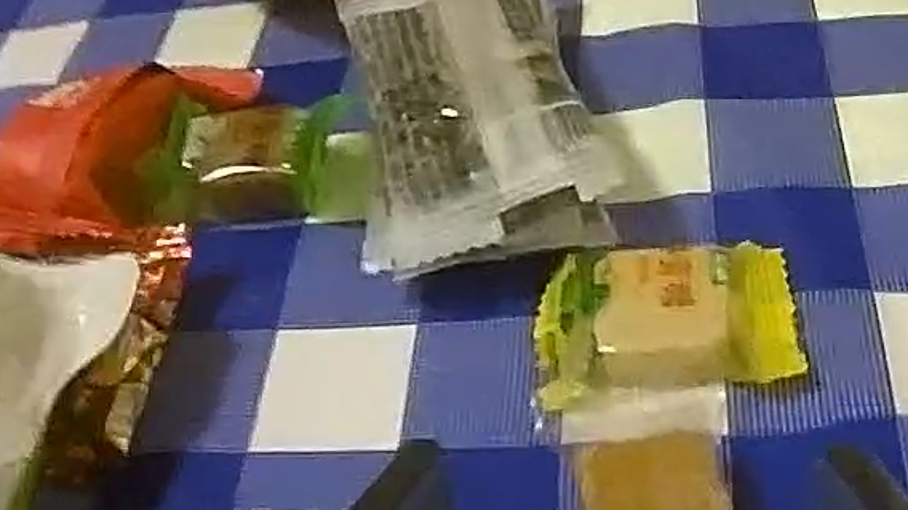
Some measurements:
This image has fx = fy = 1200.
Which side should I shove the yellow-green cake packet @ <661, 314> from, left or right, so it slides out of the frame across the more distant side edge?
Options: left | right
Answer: right
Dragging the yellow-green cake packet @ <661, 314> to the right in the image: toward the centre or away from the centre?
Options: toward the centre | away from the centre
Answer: away from the centre
